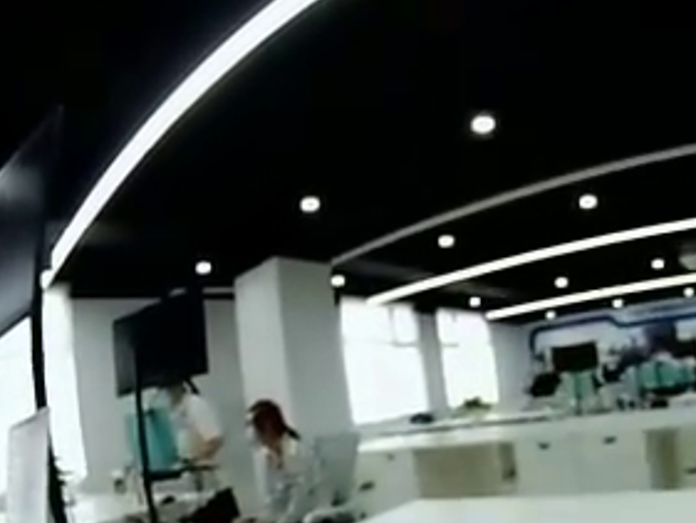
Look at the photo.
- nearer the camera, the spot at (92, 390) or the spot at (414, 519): The spot at (414, 519)
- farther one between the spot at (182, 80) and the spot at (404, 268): The spot at (404, 268)
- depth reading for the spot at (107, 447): 12.9 feet
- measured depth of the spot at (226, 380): 15.9 feet
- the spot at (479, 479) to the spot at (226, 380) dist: 8.4 feet
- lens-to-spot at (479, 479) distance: 11.5 feet
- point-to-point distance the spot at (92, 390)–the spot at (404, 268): 10.7 feet
